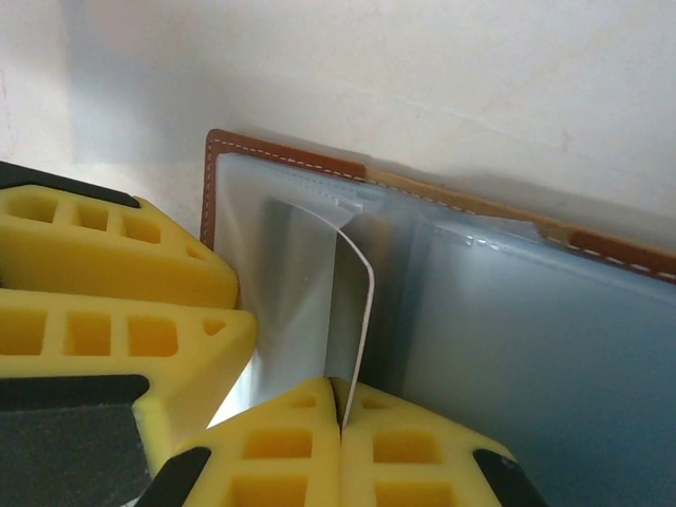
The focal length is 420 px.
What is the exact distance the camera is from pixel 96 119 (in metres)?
0.187

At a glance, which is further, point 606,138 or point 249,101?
point 249,101

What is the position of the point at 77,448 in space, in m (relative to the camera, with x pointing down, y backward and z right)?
(0.034, -0.073, -0.046)

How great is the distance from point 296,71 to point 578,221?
0.233 ft

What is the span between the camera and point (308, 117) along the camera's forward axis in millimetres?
100

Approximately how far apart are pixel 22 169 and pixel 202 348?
6.7cm

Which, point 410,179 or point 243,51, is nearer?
point 410,179

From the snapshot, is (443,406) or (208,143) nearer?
(443,406)

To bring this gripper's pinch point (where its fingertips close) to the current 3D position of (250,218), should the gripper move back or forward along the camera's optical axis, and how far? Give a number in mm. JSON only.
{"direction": "forward", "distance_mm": 21}

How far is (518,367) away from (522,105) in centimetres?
4.5

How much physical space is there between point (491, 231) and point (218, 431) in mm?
57

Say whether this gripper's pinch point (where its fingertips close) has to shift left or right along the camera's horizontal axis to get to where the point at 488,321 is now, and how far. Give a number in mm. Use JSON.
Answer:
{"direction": "right", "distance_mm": 26}

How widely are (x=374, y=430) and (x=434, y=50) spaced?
69 mm

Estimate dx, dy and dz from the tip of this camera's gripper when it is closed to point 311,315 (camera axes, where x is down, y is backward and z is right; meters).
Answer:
(-0.018, -0.011, -0.008)

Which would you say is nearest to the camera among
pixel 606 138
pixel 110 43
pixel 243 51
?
pixel 606 138

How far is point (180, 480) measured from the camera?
5.5 cm

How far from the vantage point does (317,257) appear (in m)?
0.100

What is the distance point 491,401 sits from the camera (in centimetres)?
7.7

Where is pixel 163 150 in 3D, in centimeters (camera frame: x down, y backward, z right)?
(-3.8, -15.1, -6.3)

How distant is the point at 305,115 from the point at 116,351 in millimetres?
66

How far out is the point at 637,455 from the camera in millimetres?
63

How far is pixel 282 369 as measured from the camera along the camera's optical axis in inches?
4.59

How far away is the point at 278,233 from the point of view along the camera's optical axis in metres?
0.109

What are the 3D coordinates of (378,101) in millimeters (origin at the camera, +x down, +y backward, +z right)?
(-32, -87, 9)

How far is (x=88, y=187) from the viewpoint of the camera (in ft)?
0.370

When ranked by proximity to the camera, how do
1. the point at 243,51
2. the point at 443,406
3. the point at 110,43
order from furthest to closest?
the point at 110,43 > the point at 243,51 > the point at 443,406

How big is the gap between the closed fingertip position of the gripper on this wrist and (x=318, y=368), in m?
0.014
